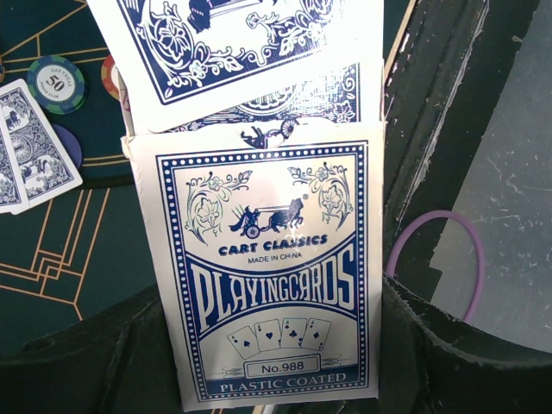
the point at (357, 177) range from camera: 9.9 cm
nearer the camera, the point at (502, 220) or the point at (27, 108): the point at (27, 108)
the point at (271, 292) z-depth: 10.4 cm
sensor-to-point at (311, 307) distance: 9.6 cm
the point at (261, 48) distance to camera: 8.9 cm
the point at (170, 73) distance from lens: 8.8 cm
